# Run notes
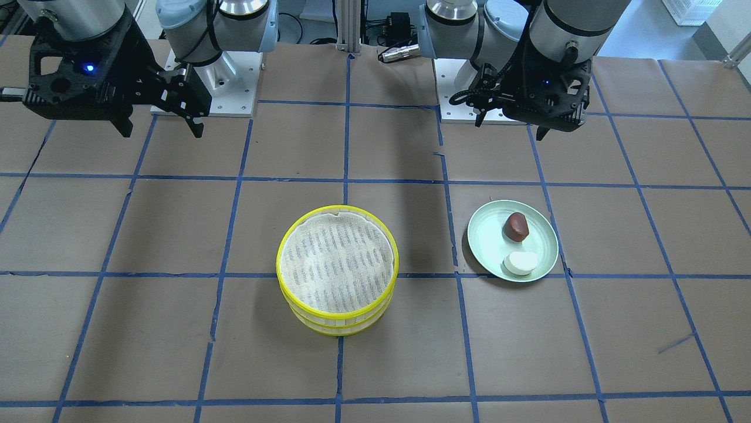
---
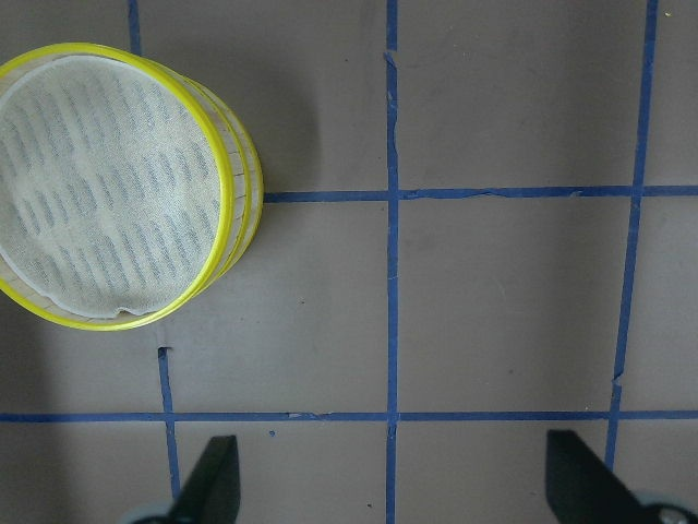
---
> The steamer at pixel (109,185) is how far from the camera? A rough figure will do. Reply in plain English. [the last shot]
The steamer at pixel (109,185) has a depth from the camera of 412 millimetres.
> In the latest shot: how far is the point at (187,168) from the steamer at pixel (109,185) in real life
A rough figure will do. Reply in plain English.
Measured point to point, the steamer at pixel (109,185) and the point at (187,168) are 67 millimetres apart.
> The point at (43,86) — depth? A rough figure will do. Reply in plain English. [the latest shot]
Relative to the camera, the point at (43,86) sits at a depth of 385 millimetres.
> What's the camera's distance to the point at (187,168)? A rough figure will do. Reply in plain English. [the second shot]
The picture puts the point at (187,168) at a depth of 405 millimetres.
